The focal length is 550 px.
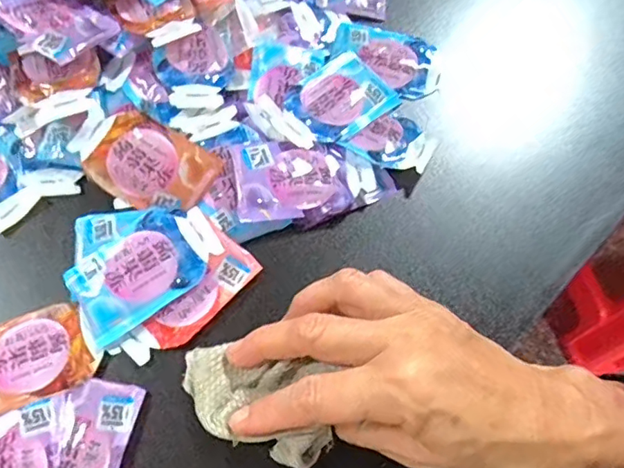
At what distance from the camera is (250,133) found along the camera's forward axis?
0.32 metres

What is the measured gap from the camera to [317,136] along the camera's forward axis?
0.31 m

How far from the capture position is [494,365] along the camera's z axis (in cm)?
24.6

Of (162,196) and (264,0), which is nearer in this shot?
(162,196)

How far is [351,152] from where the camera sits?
1.041 feet

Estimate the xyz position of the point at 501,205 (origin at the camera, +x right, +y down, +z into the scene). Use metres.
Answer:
(0.377, -0.057, 1.096)

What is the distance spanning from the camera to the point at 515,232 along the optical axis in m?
1.12

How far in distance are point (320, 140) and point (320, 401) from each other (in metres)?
0.15

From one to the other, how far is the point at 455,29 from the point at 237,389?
0.71 m

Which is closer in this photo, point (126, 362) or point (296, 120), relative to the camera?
point (126, 362)

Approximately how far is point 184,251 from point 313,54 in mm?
153

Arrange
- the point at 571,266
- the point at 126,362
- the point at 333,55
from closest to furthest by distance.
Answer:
the point at 126,362 < the point at 333,55 < the point at 571,266

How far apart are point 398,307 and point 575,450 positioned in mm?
96

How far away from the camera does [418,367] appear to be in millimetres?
227

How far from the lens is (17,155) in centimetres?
31.2

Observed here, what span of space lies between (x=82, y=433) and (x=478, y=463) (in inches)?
7.10

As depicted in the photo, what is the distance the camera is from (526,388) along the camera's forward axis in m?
0.24

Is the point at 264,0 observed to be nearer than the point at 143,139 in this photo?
No

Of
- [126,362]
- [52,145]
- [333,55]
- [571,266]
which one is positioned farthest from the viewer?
[571,266]

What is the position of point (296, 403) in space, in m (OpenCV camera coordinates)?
(-0.007, 0.074, 0.239)

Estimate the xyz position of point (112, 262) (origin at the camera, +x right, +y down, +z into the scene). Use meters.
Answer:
(-0.104, 0.015, 0.285)

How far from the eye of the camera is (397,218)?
1262 mm

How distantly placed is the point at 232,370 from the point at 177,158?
0.12 m
